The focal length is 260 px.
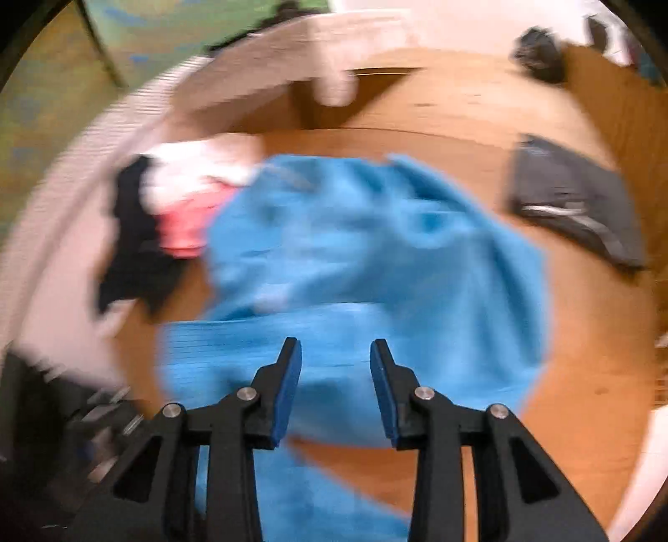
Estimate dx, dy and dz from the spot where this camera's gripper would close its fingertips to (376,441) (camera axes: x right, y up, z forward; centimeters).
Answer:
(3.1, -7.9, 2.9)

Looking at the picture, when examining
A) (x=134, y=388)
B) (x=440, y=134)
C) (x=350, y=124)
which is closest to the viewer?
(x=134, y=388)

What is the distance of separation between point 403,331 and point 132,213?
0.510 m

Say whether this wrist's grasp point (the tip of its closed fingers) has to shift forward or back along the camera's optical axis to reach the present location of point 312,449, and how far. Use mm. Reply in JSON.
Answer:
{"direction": "forward", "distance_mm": 47}

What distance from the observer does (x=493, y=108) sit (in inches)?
15.27

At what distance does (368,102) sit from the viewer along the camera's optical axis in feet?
1.715

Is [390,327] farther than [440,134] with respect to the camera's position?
No

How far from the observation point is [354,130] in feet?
1.458

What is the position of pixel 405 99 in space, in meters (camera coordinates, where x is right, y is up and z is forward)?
(0.175, 0.435, 0.491)

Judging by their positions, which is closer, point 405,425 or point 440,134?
point 405,425

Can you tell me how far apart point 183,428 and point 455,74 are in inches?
39.08

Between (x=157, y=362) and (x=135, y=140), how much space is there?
32.71 inches

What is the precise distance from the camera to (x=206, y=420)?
0.067 meters

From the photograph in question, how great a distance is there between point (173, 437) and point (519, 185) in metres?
0.367

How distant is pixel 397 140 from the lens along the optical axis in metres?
0.383

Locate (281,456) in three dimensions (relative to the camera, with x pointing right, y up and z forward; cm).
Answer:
(-4.2, -14.6, 17.4)

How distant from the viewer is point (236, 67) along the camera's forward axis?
1.538 ft

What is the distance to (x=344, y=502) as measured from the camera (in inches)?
5.64

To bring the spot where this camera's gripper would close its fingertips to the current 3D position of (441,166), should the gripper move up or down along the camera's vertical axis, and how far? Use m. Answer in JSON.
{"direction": "up", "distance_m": 0.197}

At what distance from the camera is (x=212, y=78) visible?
0.524 m

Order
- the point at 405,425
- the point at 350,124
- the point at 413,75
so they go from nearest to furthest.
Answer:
the point at 405,425 < the point at 350,124 < the point at 413,75

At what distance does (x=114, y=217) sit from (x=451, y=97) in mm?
790

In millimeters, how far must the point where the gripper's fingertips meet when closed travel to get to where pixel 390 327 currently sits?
84

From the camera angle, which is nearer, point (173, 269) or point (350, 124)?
point (173, 269)

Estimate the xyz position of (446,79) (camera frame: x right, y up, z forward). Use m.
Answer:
(0.340, 0.598, 0.539)

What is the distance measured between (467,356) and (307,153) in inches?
16.69

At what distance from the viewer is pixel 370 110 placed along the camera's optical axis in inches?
19.28
